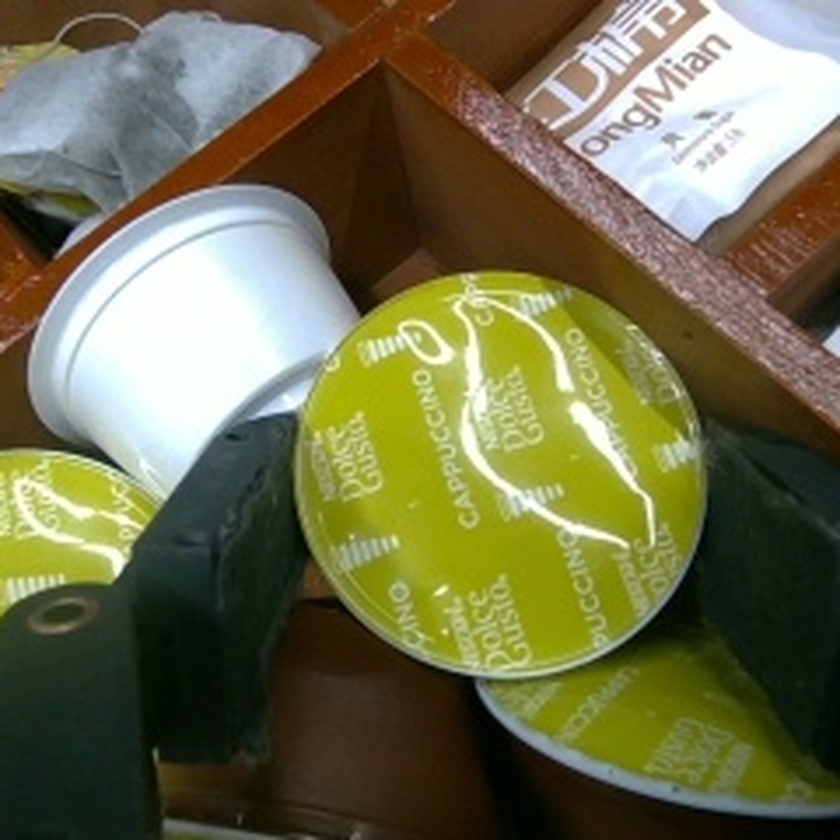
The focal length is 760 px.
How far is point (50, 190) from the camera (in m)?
0.117
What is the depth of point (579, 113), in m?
0.125
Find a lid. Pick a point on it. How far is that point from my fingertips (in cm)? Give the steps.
Where the fingertips would meet: pixel (489, 464), depth: about 11.2 cm
Lid: pixel (498, 463), depth: about 8.2 cm
Ahead = object depth - fingertip depth = 8.2 - 11.2 = -3.0 cm
Right of the fingertips: about -0.1 cm
Down from the fingertips: about -0.2 cm
Straight-line distance = sqrt(ahead^2 + right^2 + down^2) = sqrt((-3.0)^2 + (-0.1)^2 + (-0.2)^2) = 3.0 cm
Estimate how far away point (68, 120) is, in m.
0.110
